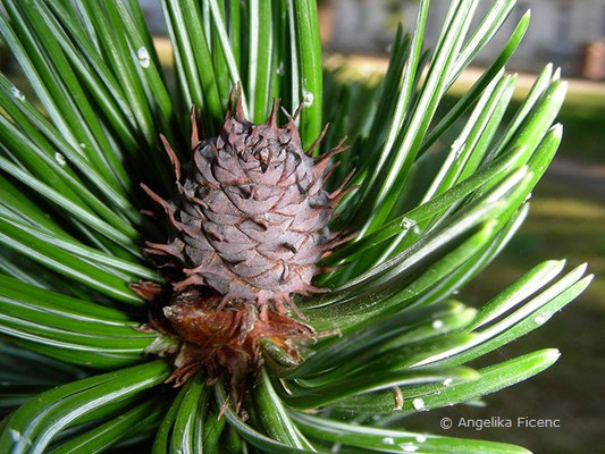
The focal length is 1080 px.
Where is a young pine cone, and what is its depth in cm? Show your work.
Position in the image: (243, 243)
Edge pixels: (213, 375), (275, 104)
Size in the image = √((275 - 213)² + (375 - 104)²) = 278 px
True size ≈ 1.6 cm
Depth = focal length × true size / size in the image = 1080 × 1.6 / 278 = 6.2 cm
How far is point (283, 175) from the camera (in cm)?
6.1
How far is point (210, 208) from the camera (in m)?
0.061
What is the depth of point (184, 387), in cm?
6.5
